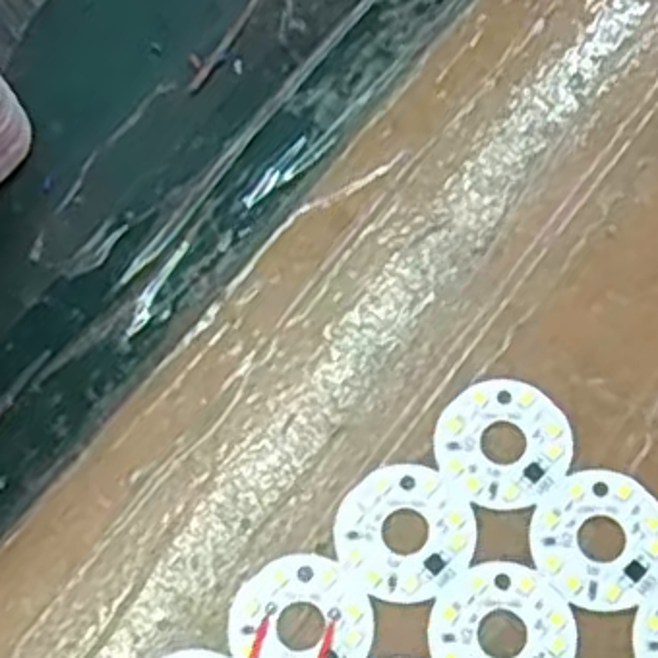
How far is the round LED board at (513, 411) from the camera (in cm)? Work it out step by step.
Edges: (432, 442), (574, 442)
Physical size ≈ 3.3 cm
Size in the image = 574 - 432 = 142 px
Focal length ≈ 1150 px
Distance from the camera = focal length × physical size / size in the image = 1150 × 3.3 / 142 = 26.7 cm
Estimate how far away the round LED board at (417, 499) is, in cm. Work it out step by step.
Edges: (332, 533), (476, 533)
Physical size ≈ 3.2 cm
Size in the image = 476 - 332 = 144 px
Distance from the camera = focal length × physical size / size in the image = 1150 × 3.2 / 144 = 25.6 cm
